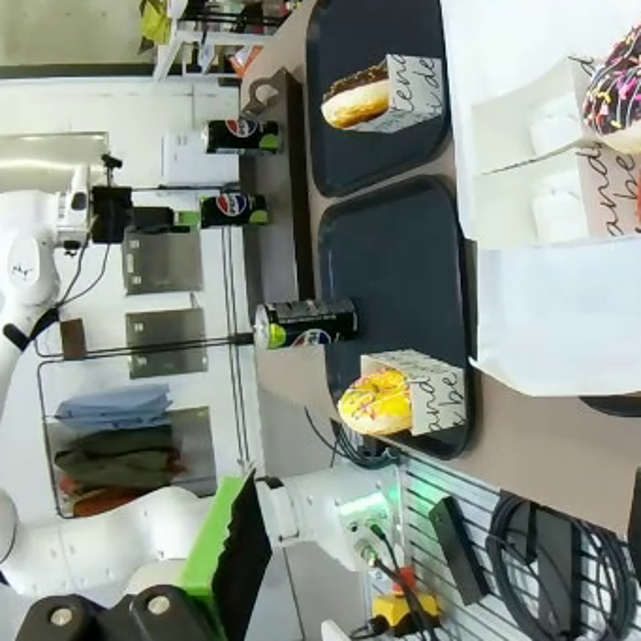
Looking at the yellow donut, how wide is it?

Side to side, the width of the yellow donut is about 5 cm.

distance from camera to the yellow donut?

Along the camera's viewing axis, the yellow donut is 59 cm out.

